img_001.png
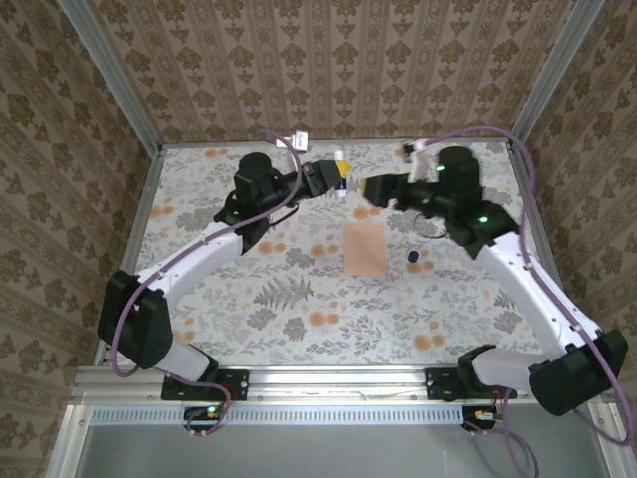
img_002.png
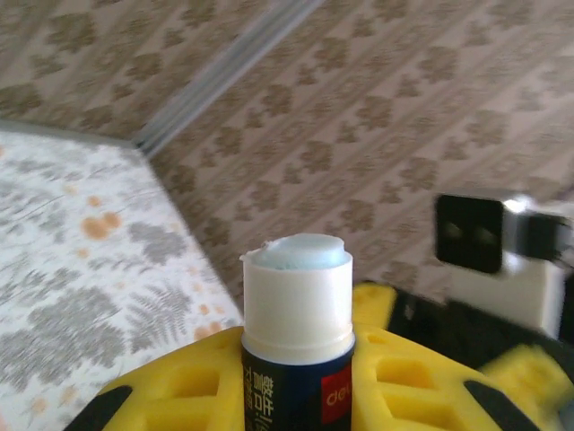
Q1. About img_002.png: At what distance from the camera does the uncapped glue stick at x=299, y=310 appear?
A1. 0.065 m

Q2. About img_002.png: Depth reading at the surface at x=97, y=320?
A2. 0.431 m

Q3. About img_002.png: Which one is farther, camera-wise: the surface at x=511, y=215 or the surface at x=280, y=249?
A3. the surface at x=511, y=215

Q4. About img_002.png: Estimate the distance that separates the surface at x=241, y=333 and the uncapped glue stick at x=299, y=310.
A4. 0.027 m

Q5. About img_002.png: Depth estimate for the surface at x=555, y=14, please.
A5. 0.558 m

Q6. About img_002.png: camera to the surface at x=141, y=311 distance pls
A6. 0.494 m

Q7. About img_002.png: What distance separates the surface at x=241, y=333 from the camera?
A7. 0.085 m

